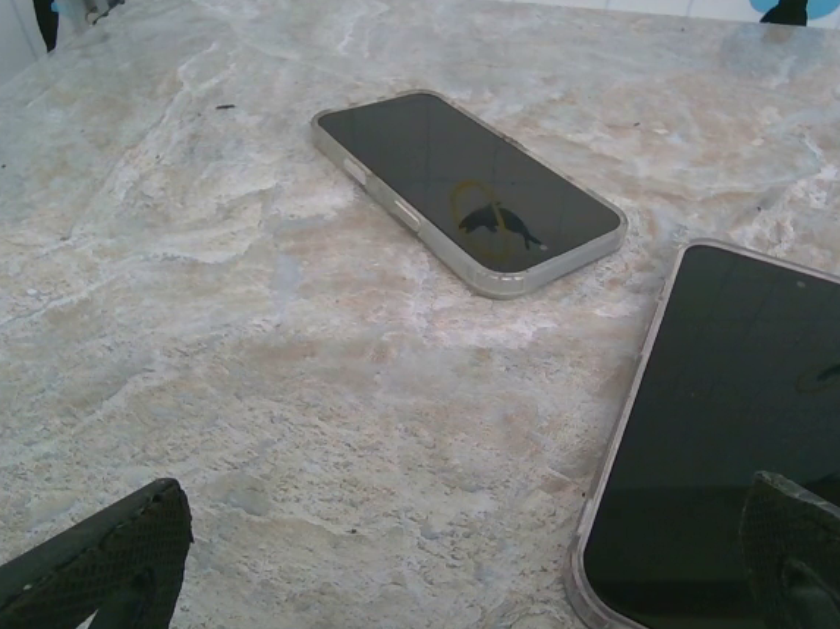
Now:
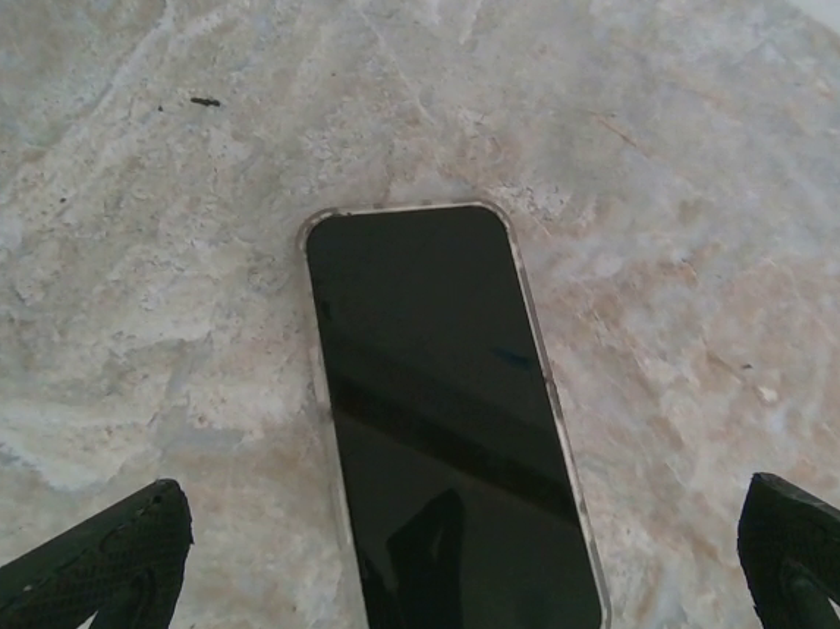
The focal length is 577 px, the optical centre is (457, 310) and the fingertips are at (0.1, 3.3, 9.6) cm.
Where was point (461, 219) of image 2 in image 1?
[407, 99]
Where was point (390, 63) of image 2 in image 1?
[328, 72]
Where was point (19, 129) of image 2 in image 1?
[118, 139]
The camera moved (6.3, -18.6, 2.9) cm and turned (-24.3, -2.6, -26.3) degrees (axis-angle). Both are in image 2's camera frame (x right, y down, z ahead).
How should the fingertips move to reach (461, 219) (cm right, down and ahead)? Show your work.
Same point in image 1: (407, 99)
Lens distortion: small
Without the rotation = (407, 99) rotated by (24.3, 2.6, 26.3) degrees = (619, -239)
Shift in y = -239 - 219 = -458 px
Pixels from centre = -239 - 310 = -549 px
Depth = (focal length * move down - pixels from centre * move ahead) / shift = (577 * (-18.6) - (-549) * 2.9) / (-458) = (-10732.2 - (-1592.1)) / (-458) = -9140.1 / (-458) = 20.0 cm
Right of the camera = (x - centre x) * depth / focal length = (461 - 457) * 20.0 / 577 = 0.1 cm
Down from the camera = (y - centre y) * depth / focal length = (219 - 310) * 20.0 / 577 = -3.2 cm
From the fingertips = (right, down, depth) - fingertips = (0.1, -3.2, 20.0) - (0.1, 3.3, 9.6) = (0.0, -6.5, 10.4) cm
Between the fingers? no
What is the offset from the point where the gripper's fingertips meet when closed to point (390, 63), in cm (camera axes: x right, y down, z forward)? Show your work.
Same point in image 1: (328, 72)
Lens distortion: small
Without the rotation = (328, 72) rotated by (24.3, 2.6, 26.3) degrees = (543, -335)
Shift in y = -335 - 63 = -398 px
Pixels from centre = -335 - 310 = -645 px
Depth = (focal length * move down - pixels from centre * move ahead) / shift = (577 * (-18.6) - (-645) * 2.9) / (-398) = (-10732.2 - (-1870.5)) / (-398) = -8861.7 / (-398) = 22.3 cm
Right of the camera = (x - centre x) * depth / focal length = (390 - 457) * 22.3 / 577 = -2.6 cm
Down from the camera = (y - centre y) * depth / focal length = (63 - 310) * 22.3 / 577 = -9.5 cm
From the fingertips = (right, down, depth) - fingertips = (-2.6, -9.5, 22.3) - (0.1, 3.3, 9.6) = (-2.7, -12.8, 12.7) cm
Between the fingers? no
